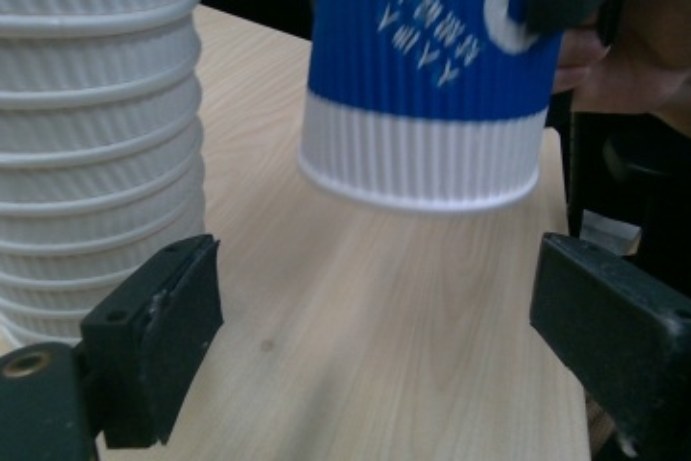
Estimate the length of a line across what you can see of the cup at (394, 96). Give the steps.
True span: about 6.0 cm
Edge pixels: (309, 86), (543, 115)
Span in the image = sqrt((543 - 309)^2 + (115 - 86)^2) = 236 px
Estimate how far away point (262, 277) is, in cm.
22.0
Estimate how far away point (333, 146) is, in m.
0.11
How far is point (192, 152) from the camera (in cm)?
13.1
